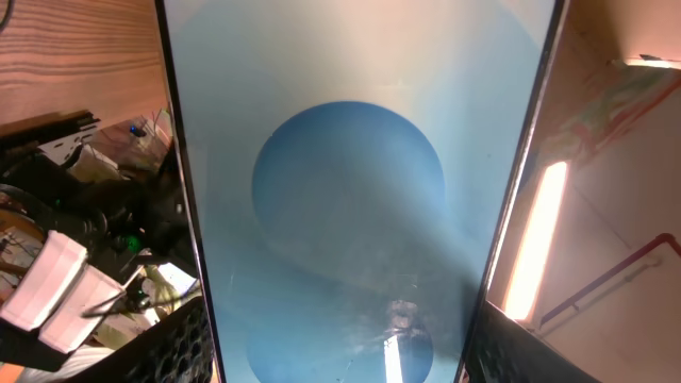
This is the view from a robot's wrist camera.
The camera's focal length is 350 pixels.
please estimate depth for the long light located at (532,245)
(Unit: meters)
From the lens, the long light located at (532,245) is about 2.097 m away.
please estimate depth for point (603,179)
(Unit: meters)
From the lens, point (603,179) is about 2.267 m away.
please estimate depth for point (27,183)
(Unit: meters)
From the lens, point (27,183) is about 0.415 m away.
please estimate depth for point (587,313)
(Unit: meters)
From the lens, point (587,313) is about 2.137 m away.
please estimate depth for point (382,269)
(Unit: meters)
From the lens, point (382,269) is about 0.081 m away.
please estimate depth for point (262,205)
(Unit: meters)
From the lens, point (262,205) is about 0.075 m away.
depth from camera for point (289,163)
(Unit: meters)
Point (289,163) sits 0.071 m from the camera.
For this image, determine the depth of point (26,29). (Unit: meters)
The z-distance from the camera to point (26,29) is 0.328 m.
